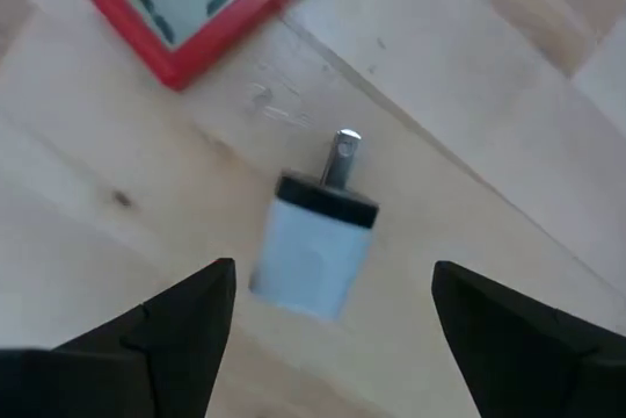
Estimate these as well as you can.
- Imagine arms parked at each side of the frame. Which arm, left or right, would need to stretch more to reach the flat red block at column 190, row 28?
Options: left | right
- right
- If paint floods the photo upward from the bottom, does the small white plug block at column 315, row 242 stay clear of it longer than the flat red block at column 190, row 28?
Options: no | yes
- no
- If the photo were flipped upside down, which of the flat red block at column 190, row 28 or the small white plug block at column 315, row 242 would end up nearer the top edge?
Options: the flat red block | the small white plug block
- the small white plug block
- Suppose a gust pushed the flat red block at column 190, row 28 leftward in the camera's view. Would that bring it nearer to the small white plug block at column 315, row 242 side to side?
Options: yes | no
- no
